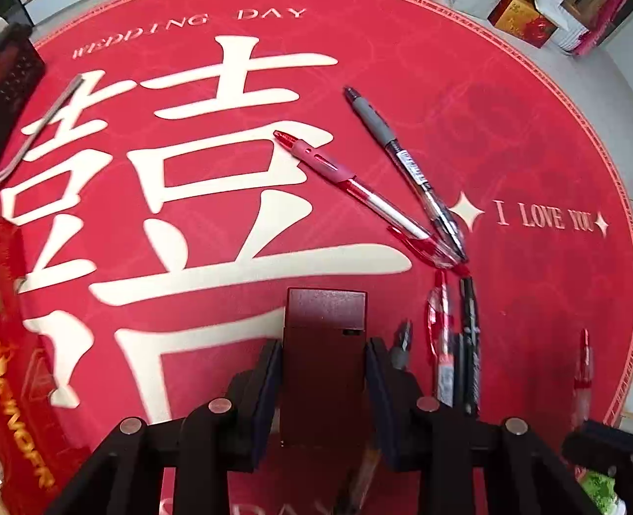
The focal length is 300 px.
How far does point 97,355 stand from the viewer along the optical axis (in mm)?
134

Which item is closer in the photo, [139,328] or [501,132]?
[139,328]

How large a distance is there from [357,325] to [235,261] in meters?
0.076

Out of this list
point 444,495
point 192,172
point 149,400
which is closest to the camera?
point 444,495

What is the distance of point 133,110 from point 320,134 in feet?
0.455

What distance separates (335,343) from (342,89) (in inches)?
6.79

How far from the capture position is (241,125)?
0.176 meters

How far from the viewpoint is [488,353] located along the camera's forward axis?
159mm

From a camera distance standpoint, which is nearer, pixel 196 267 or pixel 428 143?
pixel 196 267

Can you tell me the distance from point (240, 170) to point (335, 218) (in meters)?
0.062

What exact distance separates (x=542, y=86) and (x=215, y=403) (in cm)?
41.7

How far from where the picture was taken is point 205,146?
0.559ft

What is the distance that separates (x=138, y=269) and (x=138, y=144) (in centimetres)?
8.5

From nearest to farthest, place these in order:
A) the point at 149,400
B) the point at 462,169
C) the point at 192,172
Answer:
the point at 149,400, the point at 192,172, the point at 462,169

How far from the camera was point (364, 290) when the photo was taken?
160mm

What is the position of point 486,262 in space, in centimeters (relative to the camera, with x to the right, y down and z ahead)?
(10.9, 0.2, 17.3)

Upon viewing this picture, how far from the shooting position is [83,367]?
0.131 m

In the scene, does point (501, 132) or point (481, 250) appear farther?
point (501, 132)

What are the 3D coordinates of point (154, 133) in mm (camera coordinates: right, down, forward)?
(-108, -84, 170)

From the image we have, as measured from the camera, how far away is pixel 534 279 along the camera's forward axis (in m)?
0.175

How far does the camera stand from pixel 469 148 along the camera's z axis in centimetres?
19.4

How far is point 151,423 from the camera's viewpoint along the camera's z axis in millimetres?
130

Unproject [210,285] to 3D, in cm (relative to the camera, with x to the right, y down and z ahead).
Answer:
(-5.6, 1.4, 15.2)
